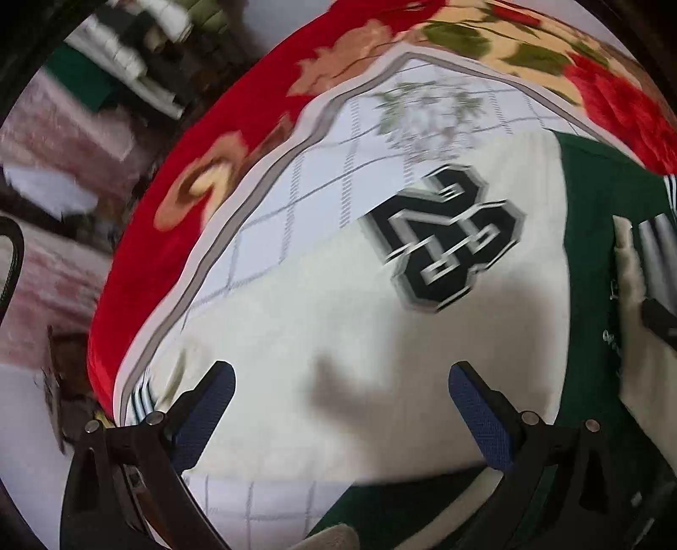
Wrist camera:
Locate the white checked sheet and estimate the distance from the camera (centimetres).
271,220, 23.6 cm

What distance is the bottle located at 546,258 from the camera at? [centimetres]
Bottle not found

Is distance camera to the spot at pixel 398,403 smaller than 7 cm? True or false?
False

Does the photo show a red floral blanket? True or false?
True

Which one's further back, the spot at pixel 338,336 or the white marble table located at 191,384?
No white marble table in view

